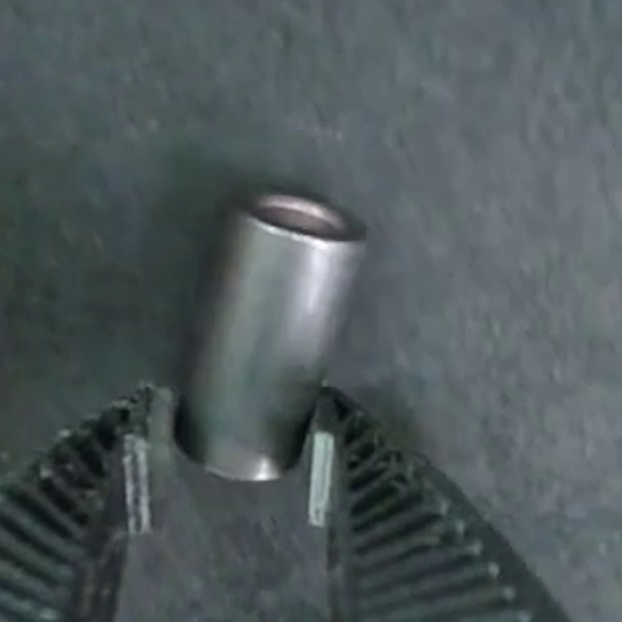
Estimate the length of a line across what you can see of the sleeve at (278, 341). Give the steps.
True size ≈ 1.8 cm
Opposite edges: (201, 317), (326, 356)
Size in the image = √((326 − 201)² + (356 − 317)²) = 131 px
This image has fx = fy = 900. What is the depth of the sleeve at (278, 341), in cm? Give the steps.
Depth = focal length × true size / size in the image = 900 × 1.8 / 131 = 12.4 cm
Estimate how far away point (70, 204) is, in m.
0.14
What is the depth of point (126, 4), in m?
0.13
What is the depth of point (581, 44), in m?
0.12
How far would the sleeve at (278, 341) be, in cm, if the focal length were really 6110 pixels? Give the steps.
Depth = focal length × true size / size in the image = 6110 × 1.8 / 131 = 84.0 cm
